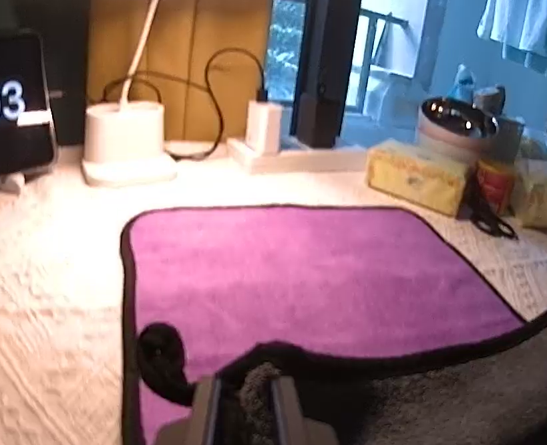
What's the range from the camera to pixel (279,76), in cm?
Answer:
262.0
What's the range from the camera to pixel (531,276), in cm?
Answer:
36.4
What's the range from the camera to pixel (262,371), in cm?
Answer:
12.2
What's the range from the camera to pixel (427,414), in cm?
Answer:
12.2
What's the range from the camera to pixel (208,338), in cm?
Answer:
22.7
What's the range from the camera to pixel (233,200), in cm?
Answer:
41.5
